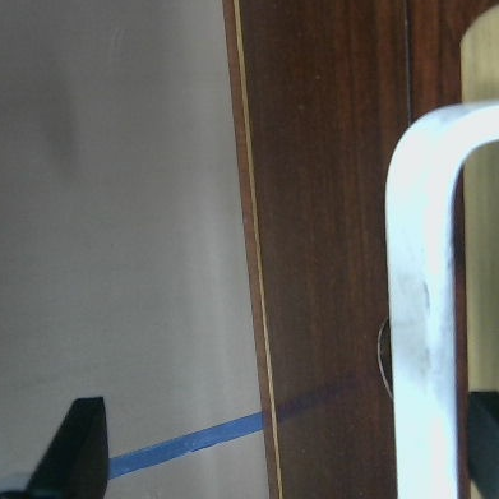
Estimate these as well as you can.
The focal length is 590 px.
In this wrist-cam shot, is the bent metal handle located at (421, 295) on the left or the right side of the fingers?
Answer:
right
